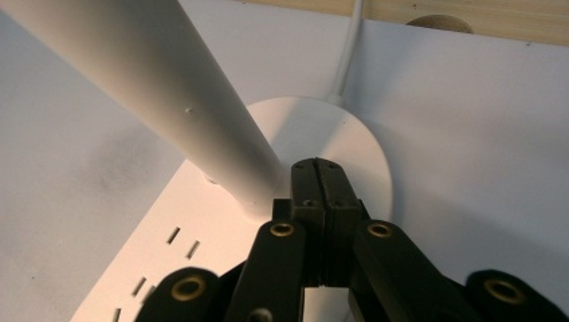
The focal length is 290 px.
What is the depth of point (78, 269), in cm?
16.9
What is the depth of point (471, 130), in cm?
13.9
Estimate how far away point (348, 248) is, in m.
0.074
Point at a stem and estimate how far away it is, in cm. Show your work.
Position in the image: (154, 74)
Edges: (131, 110), (197, 30)
Apparent span = √((197 − 131)² + (110 − 30)²) = 104 px
Actual span ≈ 2.0 cm
Distance = focal length × actual span ÷ apparent span = 290 × 2.0 ÷ 104 = 5.6 cm
